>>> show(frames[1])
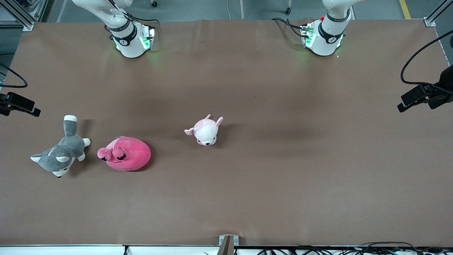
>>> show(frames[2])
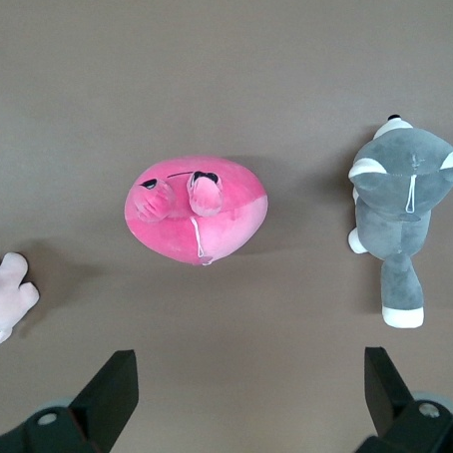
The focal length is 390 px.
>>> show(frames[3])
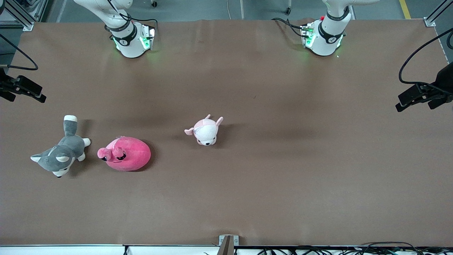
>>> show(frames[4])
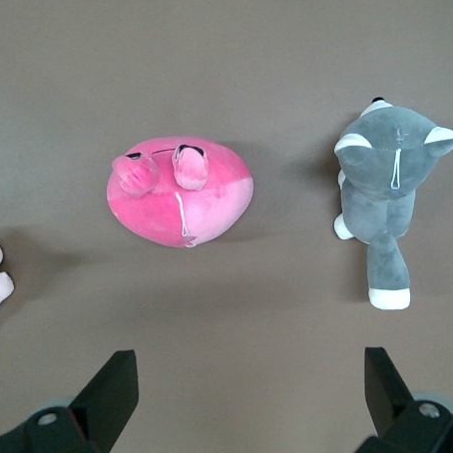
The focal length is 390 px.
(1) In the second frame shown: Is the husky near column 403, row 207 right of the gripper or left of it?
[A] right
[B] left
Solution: [A]
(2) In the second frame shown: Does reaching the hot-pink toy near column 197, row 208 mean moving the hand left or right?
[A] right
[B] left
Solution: [B]
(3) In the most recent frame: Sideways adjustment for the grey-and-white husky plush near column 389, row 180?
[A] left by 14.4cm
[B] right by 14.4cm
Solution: [B]
